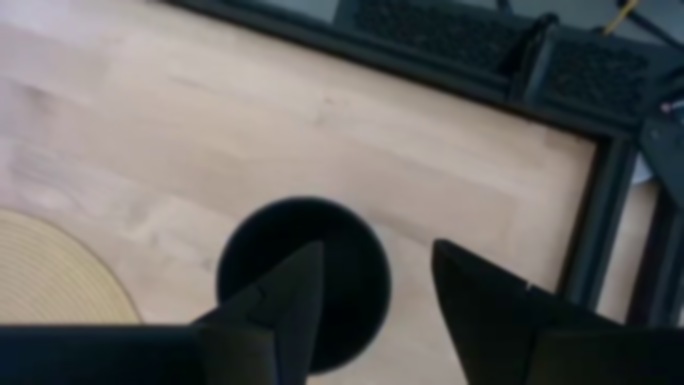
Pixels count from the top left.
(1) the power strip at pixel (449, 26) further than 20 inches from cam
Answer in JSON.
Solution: {"estimate": false}
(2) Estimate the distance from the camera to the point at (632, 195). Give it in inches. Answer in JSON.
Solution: {"estimate_in": 10.3}
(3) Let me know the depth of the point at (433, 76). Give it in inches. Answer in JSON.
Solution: {"estimate_in": 10.9}
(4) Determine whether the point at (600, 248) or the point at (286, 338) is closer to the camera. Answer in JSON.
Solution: {"estimate": "point at (286, 338)"}
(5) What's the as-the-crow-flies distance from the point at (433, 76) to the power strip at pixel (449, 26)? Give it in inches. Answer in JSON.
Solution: {"estimate_in": 2.0}
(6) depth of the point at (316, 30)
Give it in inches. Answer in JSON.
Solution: {"estimate_in": 11.3}
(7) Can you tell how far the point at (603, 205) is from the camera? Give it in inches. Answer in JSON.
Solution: {"estimate_in": 10.0}
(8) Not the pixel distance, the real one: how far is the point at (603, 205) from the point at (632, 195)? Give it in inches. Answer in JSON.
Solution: {"estimate_in": 1.2}
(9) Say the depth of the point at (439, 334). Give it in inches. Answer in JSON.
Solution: {"estimate_in": 10.3}
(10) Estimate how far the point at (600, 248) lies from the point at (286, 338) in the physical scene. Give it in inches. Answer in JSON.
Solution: {"estimate_in": 10.9}
